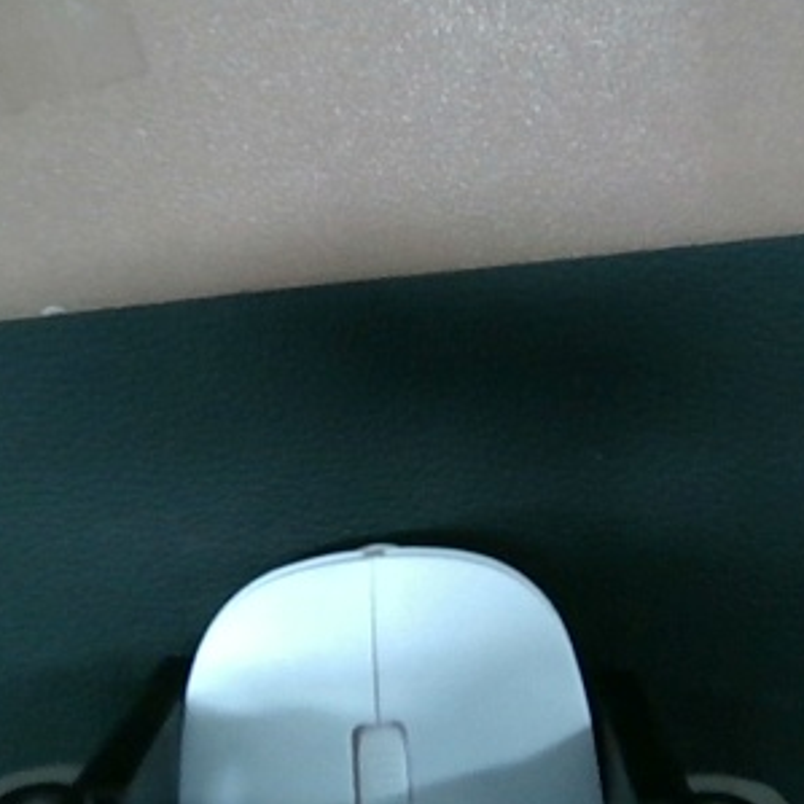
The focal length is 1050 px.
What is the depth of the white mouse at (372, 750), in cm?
13.5
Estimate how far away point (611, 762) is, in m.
0.131
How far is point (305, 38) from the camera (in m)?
0.148
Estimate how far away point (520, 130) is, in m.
0.150
